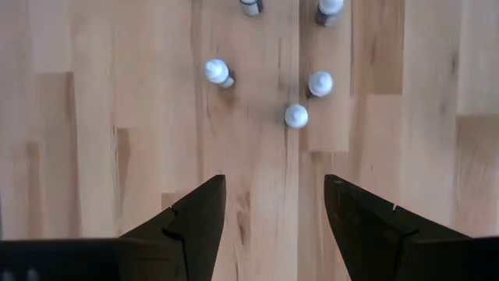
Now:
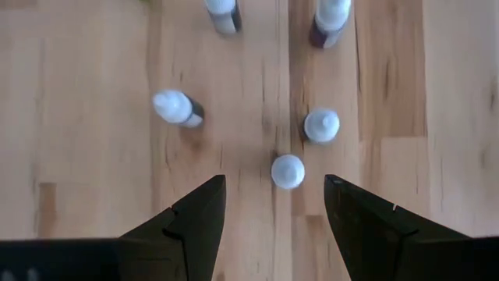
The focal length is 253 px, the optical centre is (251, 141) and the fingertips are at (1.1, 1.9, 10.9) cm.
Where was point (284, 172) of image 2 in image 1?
[294, 115]
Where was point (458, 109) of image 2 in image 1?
[427, 73]
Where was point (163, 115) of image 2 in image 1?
[210, 77]
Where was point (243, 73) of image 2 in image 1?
[264, 46]
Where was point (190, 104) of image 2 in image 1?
[227, 70]
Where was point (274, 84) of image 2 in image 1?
[287, 53]
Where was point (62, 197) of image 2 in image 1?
[134, 138]
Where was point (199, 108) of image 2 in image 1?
[232, 73]
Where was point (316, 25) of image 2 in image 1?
[319, 10]
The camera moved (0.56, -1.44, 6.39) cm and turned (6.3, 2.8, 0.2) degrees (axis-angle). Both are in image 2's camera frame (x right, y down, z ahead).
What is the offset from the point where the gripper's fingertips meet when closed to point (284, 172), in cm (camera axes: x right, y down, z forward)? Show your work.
Match in image 1: (294, 115)
Lens distortion: small
Without the rotation = (294, 115) rotated by (-6.3, -2.8, -0.2) degrees = (281, 143)
Disparity in y = 143 - 172 = -29 px
Pixels from centre = 143 - 141 = 2 px
Depth = (focal length * move down - pixels from centre * move ahead) / disparity = (253 * (-1.44) - 2 * 6.39) / (-29) = (-364.32 - 12.78) / (-29) = -377.1 / (-29) = 13.0 cm
Right of the camera = (x - centre x) * depth / focal length = (284 - 251) * 13.0 / 253 = 1.7 cm
Down from the camera = (y - centre y) * depth / focal length = (172 - 141) * 13.0 / 253 = 1.6 cm
Offset = (right, down, depth) - fingertips = (1.7, 1.6, 13.0) - (1.1, 1.9, 10.9) = (0.6, -0.3, 2.1) cm
If I closed now, would that point be between the fingertips? no
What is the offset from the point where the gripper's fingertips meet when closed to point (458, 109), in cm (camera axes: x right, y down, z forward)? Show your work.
Match in image 1: (427, 73)
Lens distortion: small
Without the rotation = (427, 73) rotated by (-6.3, -2.8, -0.2) degrees = (405, 103)
Disparity in x = 405 - 458 = -53 px
Pixels from centre = 405 - 251 = 154 px
Depth = (focal length * move right - pixels from centre * move ahead) / disparity = (253 * 0.56 - 154 * 6.39) / (-53) = (141.68 - 984.06) / (-53) = -842.38 / (-53) = 15.9 cm
Right of the camera: about 13.2 cm
Down from the camera: about -2.0 cm
Offset = (right, down, depth) - fingertips = (13.2, -2.0, 15.9) - (1.1, 1.9, 10.9) = (12.1, -3.9, 5.0) cm
If I closed now, would that point be between the fingertips? no
